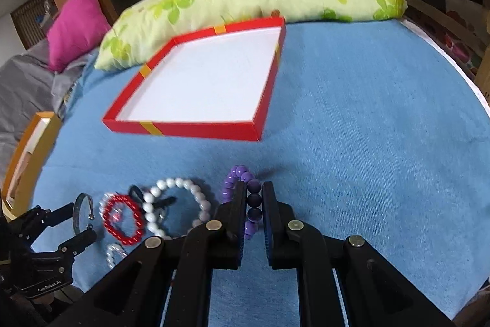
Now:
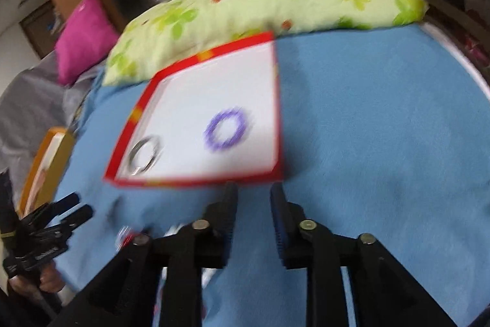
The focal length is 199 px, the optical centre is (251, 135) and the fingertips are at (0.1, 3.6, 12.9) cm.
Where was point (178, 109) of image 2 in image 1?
[172, 82]
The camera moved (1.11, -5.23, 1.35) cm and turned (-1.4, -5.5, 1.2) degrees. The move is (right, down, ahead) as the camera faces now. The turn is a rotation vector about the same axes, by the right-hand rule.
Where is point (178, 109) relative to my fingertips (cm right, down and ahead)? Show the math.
In image 1: (172, 82)
Lens distortion: too large to triangulate
Depth by eye: about 31.3 cm
Right of the camera: about -12.2 cm
Down from the camera: about -4.3 cm
Offset = (right, down, depth) - fingertips = (-12.2, -4.3, 31.3) - (0.1, 3.6, 12.9) = (-12.3, -7.9, 18.4) cm
If I closed now, would that point be between the fingertips? no
